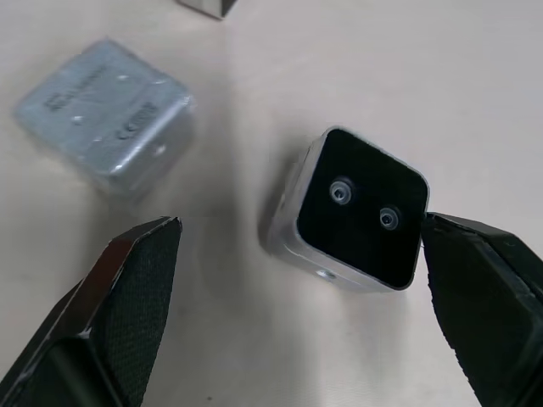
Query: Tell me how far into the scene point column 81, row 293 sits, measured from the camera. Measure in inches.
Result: 2.4
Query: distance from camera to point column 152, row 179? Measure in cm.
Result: 12.3
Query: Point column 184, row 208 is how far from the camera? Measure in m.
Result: 0.121
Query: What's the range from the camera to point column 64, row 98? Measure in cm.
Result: 10.8
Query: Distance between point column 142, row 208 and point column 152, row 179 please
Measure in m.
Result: 0.012
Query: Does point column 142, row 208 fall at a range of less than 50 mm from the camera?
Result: no
